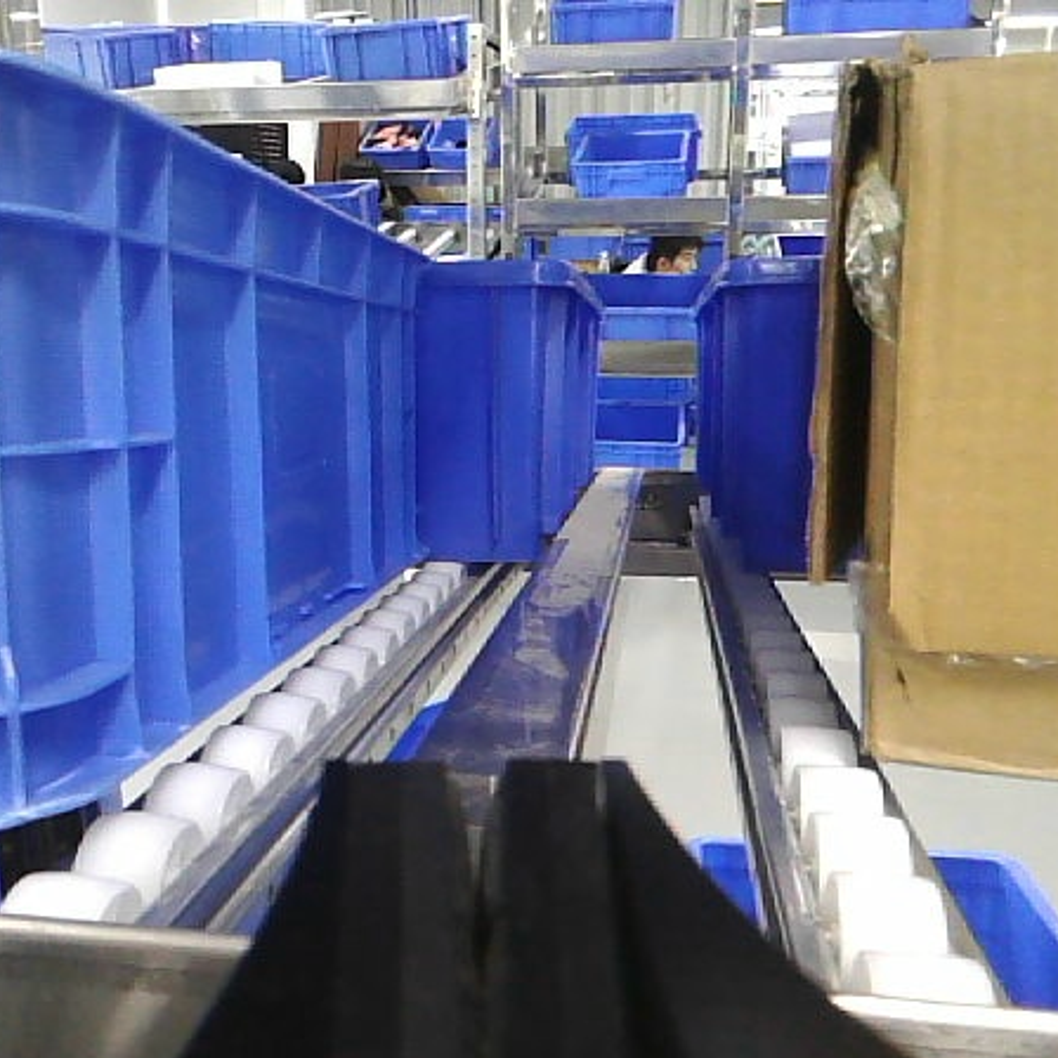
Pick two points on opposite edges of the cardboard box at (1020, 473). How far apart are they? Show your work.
Actual span ~ 19.1 cm
Edges: (1020, 55), (1020, 773)
Span in the image = 773 - 55 = 718 px
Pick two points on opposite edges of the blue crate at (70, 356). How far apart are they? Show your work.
Actual span ~ 16.3 cm
Edges: (70, 79), (70, 806)
Span in the image = 806 - 79 = 727 px
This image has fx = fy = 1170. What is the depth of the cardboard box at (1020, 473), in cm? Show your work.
Depth = focal length * actual span / span in the image = 1170 * 19.1 / 718 = 31.1 cm
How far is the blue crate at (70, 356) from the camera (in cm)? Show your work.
Depth = focal length * actual span / span in the image = 1170 * 16.3 / 727 = 26.2 cm
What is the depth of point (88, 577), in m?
0.285
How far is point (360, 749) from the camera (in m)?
0.390
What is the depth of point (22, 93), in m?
0.247
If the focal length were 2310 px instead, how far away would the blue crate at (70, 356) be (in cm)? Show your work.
Depth = focal length * actual span / span in the image = 2310 * 16.3 / 727 = 51.8 cm
